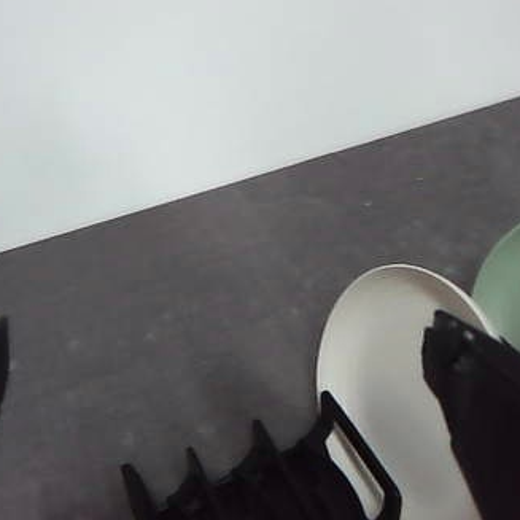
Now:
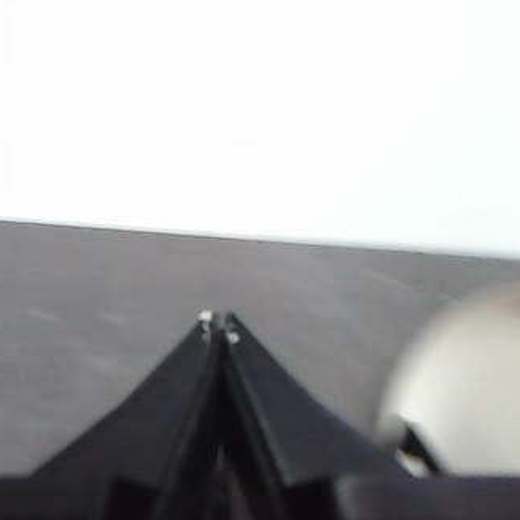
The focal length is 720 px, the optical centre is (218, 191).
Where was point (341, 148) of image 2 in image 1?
[232, 93]
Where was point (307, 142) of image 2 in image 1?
[199, 99]
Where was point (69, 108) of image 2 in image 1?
out of view
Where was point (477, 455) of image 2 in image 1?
[388, 398]
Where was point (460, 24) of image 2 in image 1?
out of view
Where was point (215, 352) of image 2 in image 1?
on the gripper
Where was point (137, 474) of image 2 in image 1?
on the gripper
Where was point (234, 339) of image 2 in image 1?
on the gripper
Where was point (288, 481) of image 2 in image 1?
on the gripper
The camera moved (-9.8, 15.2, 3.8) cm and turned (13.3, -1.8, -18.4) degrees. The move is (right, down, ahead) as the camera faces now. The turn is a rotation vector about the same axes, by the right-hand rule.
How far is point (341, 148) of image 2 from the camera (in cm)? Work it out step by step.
Match in image 1: (232, 93)
Lens distortion: small
With the camera's turn undone = (232, 93) rotated by (-13.3, 1.8, 18.4) degrees = (258, 271)
Parallax in y = 271 - 148 = 123 px
Pixels from centre = 271 - 191 = 80 px
Depth = (focal length · move down - pixels from centre · move ahead) / parallax = (720 · 15.2 - 80 · 3.8) / 123 = (10944 - 304) / 123 = 10640 / 123 = 86.5 cm
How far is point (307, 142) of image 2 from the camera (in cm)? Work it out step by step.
Match in image 1: (199, 99)
Lens distortion: small
With the camera's turn undone = (199, 99) rotated by (-13.3, 1.8, 18.4) degrees = (225, 266)
Parallax in y = 266 - 142 = 124 px
Pixels from centre = 266 - 191 = 75 px
Depth = (focal length · move down - pixels from centre · move ahead) / parallax = (720 · 15.2 - 75 · 3.8) / 124 = (10944 - 285) / 124 = 10659 / 124 = 86.0 cm
